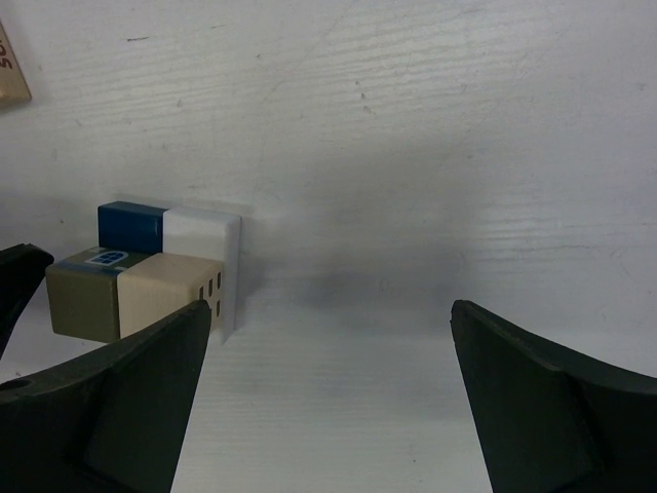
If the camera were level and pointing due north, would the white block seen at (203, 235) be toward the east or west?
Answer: west
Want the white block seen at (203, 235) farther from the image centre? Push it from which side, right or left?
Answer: right
